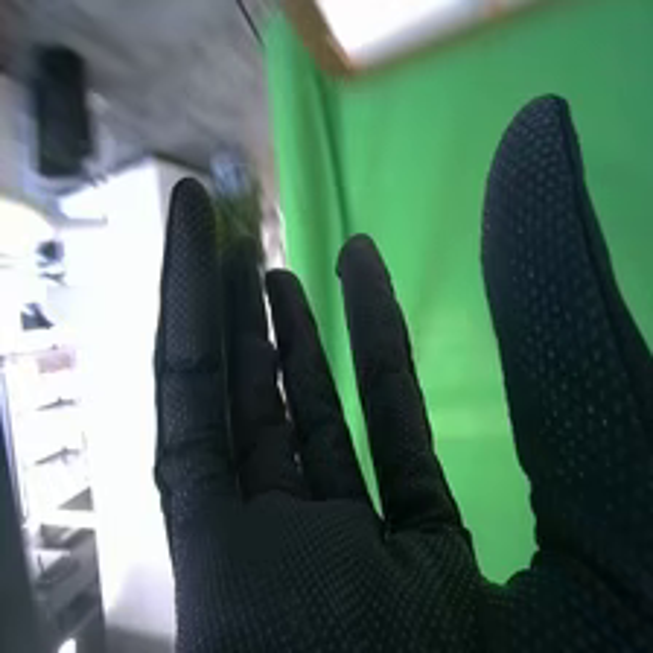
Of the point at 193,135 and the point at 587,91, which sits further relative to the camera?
the point at 193,135

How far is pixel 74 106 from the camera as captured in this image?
5.210 ft

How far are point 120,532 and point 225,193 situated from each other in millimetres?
1935

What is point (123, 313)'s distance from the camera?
277.0 centimetres

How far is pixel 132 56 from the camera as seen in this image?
158.7 centimetres

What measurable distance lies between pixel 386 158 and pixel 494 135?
0.375 m

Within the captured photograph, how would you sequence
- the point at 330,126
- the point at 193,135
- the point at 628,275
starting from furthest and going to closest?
the point at 193,135 > the point at 330,126 > the point at 628,275

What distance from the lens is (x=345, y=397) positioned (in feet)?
4.497

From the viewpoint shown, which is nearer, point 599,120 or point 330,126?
point 599,120

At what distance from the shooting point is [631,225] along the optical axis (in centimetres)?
97.1

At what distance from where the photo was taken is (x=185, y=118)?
2.123 meters

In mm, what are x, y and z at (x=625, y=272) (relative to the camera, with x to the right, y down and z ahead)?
(891, -88, 984)

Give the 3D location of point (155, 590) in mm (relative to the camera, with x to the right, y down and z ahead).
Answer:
(-1496, 1289, 2813)

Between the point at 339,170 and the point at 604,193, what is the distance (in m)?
0.880

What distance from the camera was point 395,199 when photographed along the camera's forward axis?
1.268m

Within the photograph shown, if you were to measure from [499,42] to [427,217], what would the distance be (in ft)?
1.282

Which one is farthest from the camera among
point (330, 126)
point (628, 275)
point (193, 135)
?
point (193, 135)

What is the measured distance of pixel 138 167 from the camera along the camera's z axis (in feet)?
8.789

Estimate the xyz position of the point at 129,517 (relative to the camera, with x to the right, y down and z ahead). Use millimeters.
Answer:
(-1750, 952, 2859)

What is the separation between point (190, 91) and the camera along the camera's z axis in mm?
1878

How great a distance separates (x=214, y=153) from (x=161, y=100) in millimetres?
773

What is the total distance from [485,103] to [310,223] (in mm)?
680
